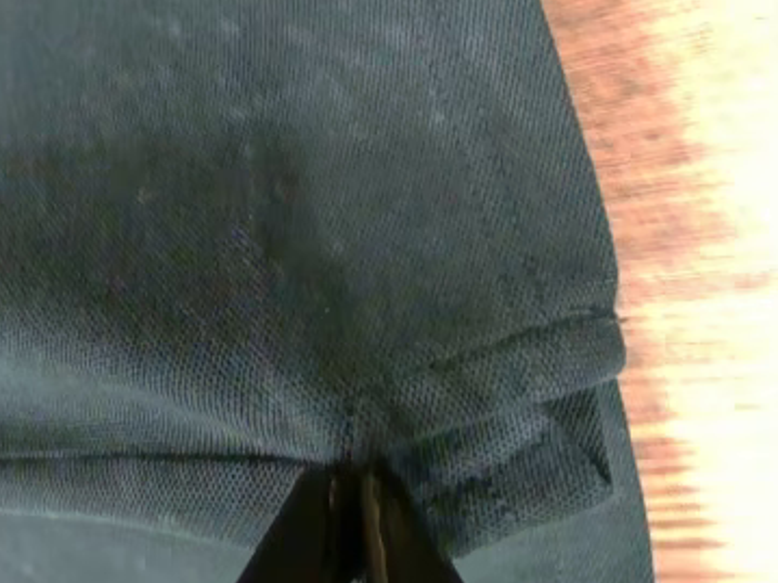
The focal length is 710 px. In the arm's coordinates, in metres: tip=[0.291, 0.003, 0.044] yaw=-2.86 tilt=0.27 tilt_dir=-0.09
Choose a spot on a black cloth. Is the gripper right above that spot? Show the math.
Black cloth: at (139, 239)
Going straight down, the gripper lands at: (409, 345)
Error right in the picture ≈ -0.059 m
Error up in the picture ≈ 0.016 m
Picture right, in the arm's axes = (cos(yaw), sin(yaw)) = (cos(-2.86), sin(-2.86)) = (-0.961, -0.278)
Picture up, in the arm's axes = (-sin(yaw), cos(yaw)) = (0.278, -0.961)
Move = error right * picture right + error up * picture up = -0.059 * (-0.961, -0.278) + 0.016 * (0.278, -0.961) = (0.061, 0.001) m
Goal = tip + move = (0.291, 0.003) + (0.061, 0.001) = (0.352, 0.004) m
Length of the move = sqrt(0.061^2 + 0.001^2) = 0.061 m
Lined up (within 0.02 m)? 0.061 >= 0.02, so no
